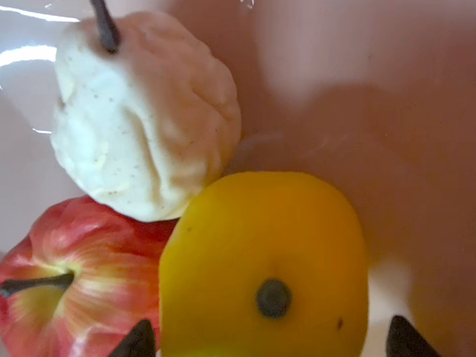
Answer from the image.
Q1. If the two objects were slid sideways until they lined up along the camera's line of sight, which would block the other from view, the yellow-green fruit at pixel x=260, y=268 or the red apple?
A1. the yellow-green fruit

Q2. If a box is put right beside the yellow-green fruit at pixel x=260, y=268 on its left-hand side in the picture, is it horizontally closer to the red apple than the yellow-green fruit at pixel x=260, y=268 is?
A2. yes

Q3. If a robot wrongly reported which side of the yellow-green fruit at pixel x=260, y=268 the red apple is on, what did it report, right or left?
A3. right

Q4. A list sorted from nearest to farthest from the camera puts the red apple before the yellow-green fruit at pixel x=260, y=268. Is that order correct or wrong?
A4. wrong

